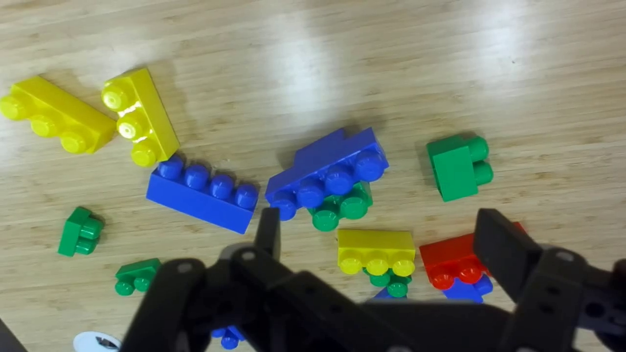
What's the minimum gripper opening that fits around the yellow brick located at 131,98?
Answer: 5.5 centimeters.
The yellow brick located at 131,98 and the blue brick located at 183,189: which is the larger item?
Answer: The blue brick.
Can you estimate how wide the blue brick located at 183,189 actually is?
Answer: 5.5 centimeters.
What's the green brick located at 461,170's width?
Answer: 6.2 centimeters.
